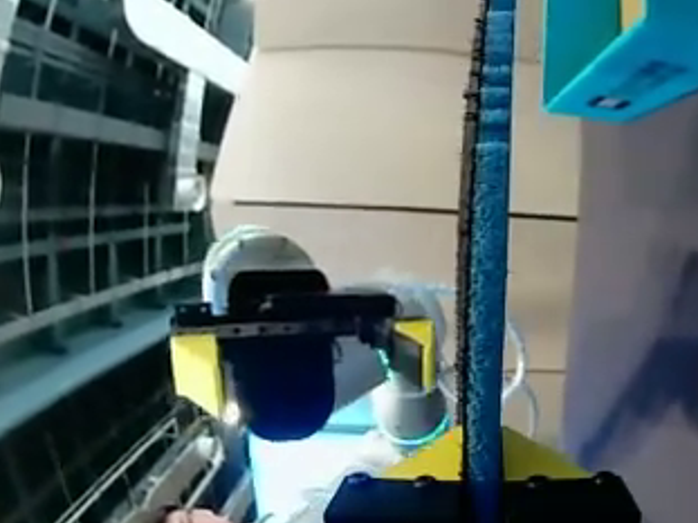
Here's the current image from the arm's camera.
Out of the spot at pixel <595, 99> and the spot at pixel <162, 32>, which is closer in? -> the spot at pixel <595, 99>
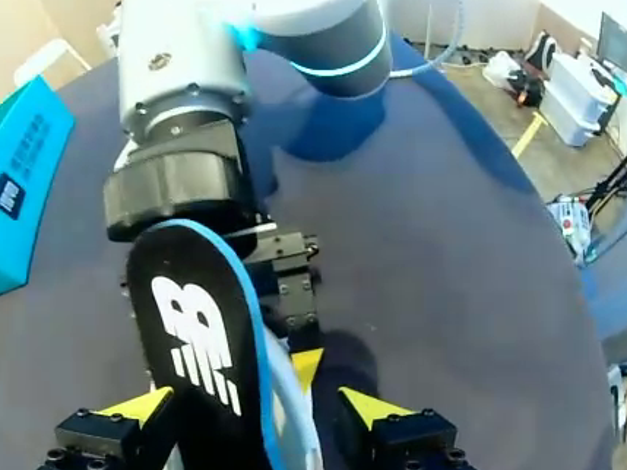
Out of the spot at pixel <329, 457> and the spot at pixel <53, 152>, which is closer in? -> the spot at pixel <329, 457>
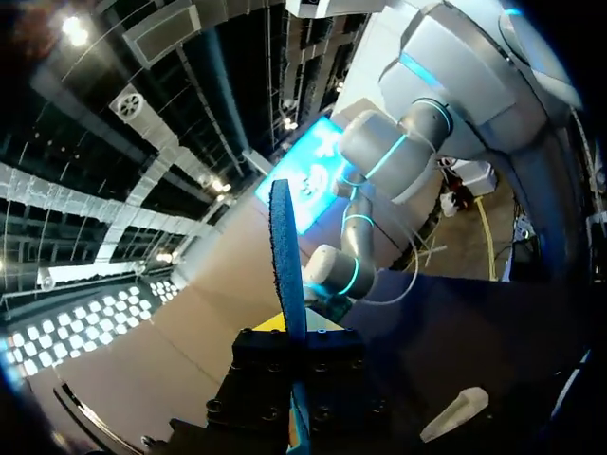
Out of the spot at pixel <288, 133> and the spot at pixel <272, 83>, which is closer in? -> the spot at pixel <272, 83>
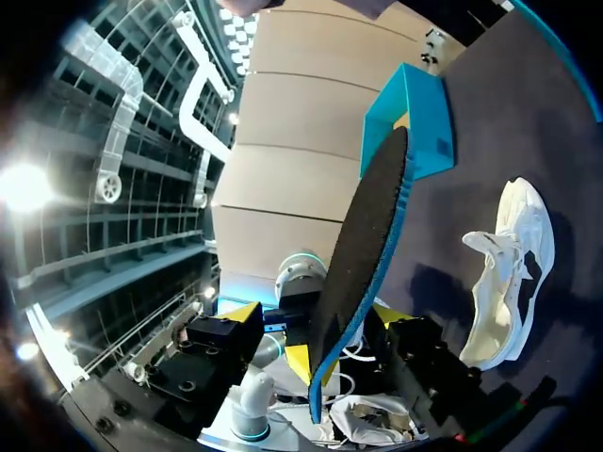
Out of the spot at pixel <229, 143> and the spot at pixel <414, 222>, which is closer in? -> the spot at pixel <414, 222>
